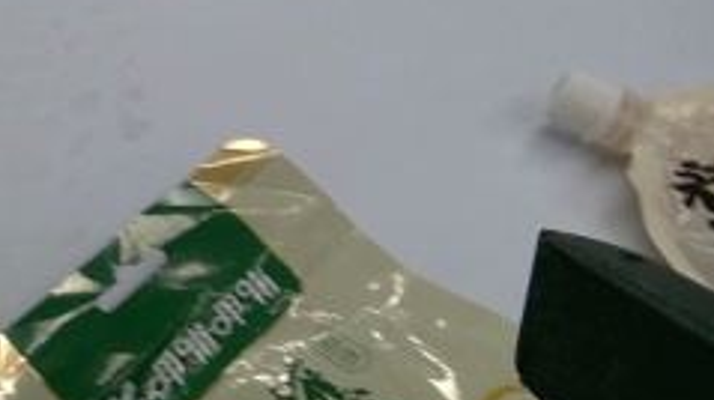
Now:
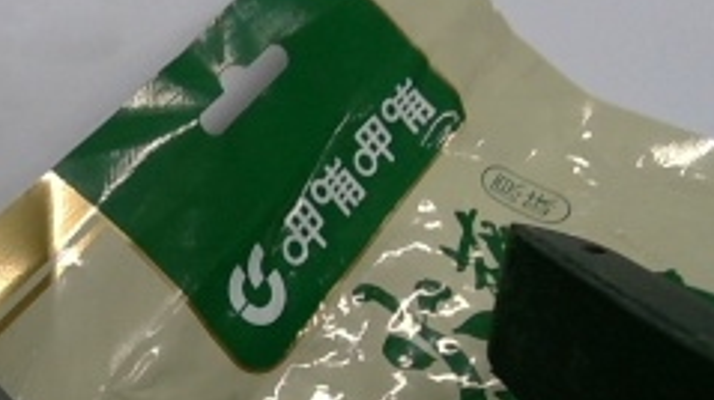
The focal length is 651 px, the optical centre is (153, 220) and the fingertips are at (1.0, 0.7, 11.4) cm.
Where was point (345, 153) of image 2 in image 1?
[204, 320]
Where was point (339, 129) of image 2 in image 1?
[200, 304]
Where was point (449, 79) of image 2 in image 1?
[292, 265]
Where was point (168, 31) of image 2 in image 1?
[111, 227]
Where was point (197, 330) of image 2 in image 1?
out of view
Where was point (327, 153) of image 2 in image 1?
[190, 320]
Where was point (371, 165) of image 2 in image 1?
[226, 328]
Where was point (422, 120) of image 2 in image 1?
[269, 295]
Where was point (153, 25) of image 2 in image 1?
[109, 220]
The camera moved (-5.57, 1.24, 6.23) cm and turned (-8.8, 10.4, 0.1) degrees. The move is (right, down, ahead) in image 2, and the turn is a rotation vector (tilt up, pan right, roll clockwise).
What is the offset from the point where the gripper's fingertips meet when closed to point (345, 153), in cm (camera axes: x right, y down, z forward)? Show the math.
Match in image 1: (204, 320)
Lens distortion: small
Corrected for the turn = (204, 320) rotated by (8.8, -10.4, -0.1) degrees = (85, 219)
Parallax in x = 85 − 345 = -260 px
Pixels from centre = 85 − 153 = -68 px
Depth = (focal length × move right − pixels from centre × move ahead) ÷ parallax = (651 × (-5.57) − (-68) × 6.23) ÷ (-260) = (-3626.07 − (-423.64)) ÷ (-260) = -3202.43 ÷ (-260) = 12.3 cm
Right of the camera = (x − centre x) × depth ÷ focal length = (345 − 153) × 12.3 ÷ 651 = 3.6 cm
Down from the camera = (y − centre y) × depth ÷ focal length = (153 − 220) × 12.3 ÷ 651 = -1.3 cm
Offset = (right, down, depth) − fingertips = (3.6, -1.3, 12.3) − (1.0, 0.7, 11.4) = (2.6, -2.0, 0.9) cm
Between the fingers? no
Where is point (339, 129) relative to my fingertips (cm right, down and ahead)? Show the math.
Match in image 1: (200, 304)
Lens distortion: small
Corrected for the turn = (200, 304) rotated by (8.8, -10.4, -0.1) degrees = (81, 203)
Parallax in x = 81 − 339 = -258 px
Pixels from centre = 81 − 153 = -72 px
Depth = (focal length × move right − pixels from centre × move ahead) ÷ parallax = (651 × (-5.57) − (-72) × 6.23) ÷ (-258) = (-3626.07 − (-448.56)) ÷ (-258) = -3177.51 ÷ (-258) = 12.3 cm
Right of the camera = (x − centre x) × depth ÷ focal length = (339 − 153) × 12.3 ÷ 651 = 3.5 cm
Down from the camera = (y − centre y) × depth ÷ focal length = (129 − 220) × 12.3 ÷ 651 = -1.7 cm
Offset = (right, down, depth) − fingertips = (3.5, -1.7, 12.3) − (1.0, 0.7, 11.4) = (2.5, -2.4, 0.9) cm
Between the fingers? no
